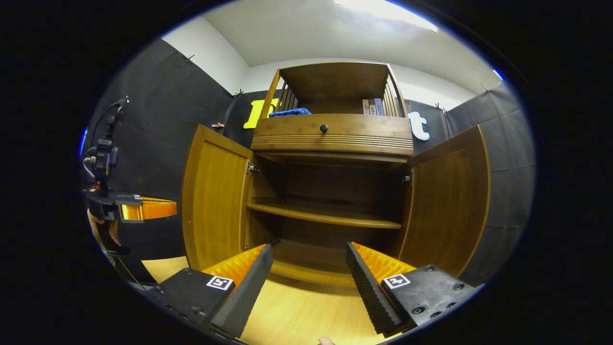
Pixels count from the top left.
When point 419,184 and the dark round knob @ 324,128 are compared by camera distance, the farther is the dark round knob @ 324,128.
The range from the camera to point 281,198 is 83 cm.
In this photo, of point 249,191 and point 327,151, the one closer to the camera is point 327,151.
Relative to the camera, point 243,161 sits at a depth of 52 cm.
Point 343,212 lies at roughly 64 cm from the camera.
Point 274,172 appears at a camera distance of 73 cm.
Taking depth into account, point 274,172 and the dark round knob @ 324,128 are 37 cm apart.
